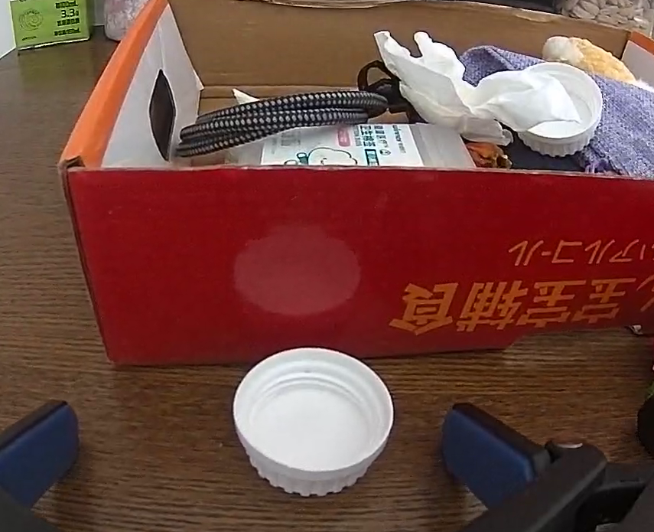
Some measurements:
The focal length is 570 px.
As the crow flies, the surface at column 33, row 305 to the surface at column 399, row 385 is 132 mm.
From where the picture was taken, the surface at column 190, row 145 is about 212 mm away.
The surface at column 89, row 149 lies at roughly 134 mm from the camera.
The photo places the surface at column 229, row 397 at a depth of 165 mm.
